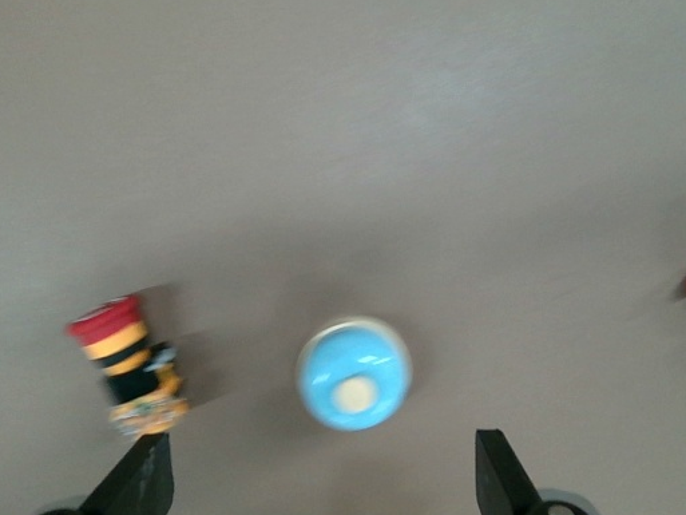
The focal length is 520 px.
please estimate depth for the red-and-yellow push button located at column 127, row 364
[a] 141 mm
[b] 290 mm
b
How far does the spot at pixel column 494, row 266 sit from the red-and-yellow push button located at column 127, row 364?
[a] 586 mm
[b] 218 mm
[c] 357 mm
b
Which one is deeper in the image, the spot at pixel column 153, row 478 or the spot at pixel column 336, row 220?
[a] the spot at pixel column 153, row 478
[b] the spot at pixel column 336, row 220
b
